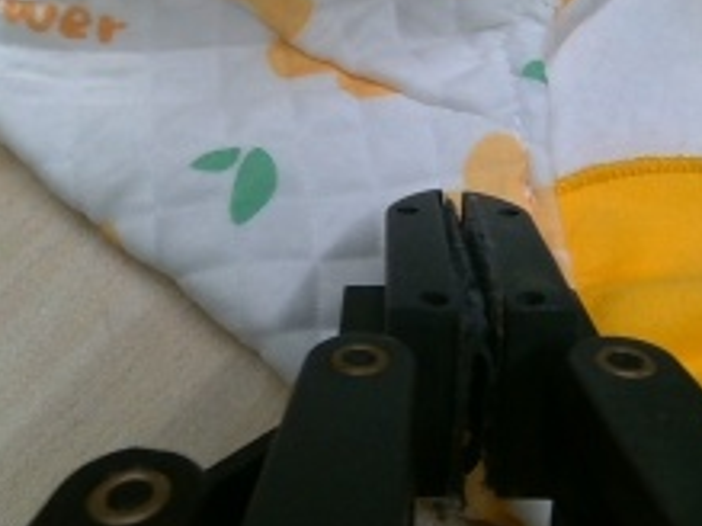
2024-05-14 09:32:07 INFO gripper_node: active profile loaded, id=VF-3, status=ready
What depth does the camera see the point at (389,40) at? Use a full sentence. The point at (389,40) has a depth from the camera of 11 cm.
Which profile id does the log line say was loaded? VF-3
So how far away from us is the spot at (322,190) in this picture? Tell me briefly. The depth of the spot at (322,190) is 10 cm.
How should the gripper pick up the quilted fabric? Pinch a loose edge or fold gently.
How far off is the spot at (165,178) from whoever took this picture? Use a full sentence. The estimated depth of the spot at (165,178) from the camera is 10 cm.
What's the depth to the spot at (575,49)? Use a full sentence. Relative to the camera, the spot at (575,49) sits at a depth of 12 cm.
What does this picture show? A closed black gripper is over a white quilted cloth item with green and orange prints and a yellow section, lying on a pale wood-look surface.
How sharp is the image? It is rather soft and low in detail, with slight blur throughout.
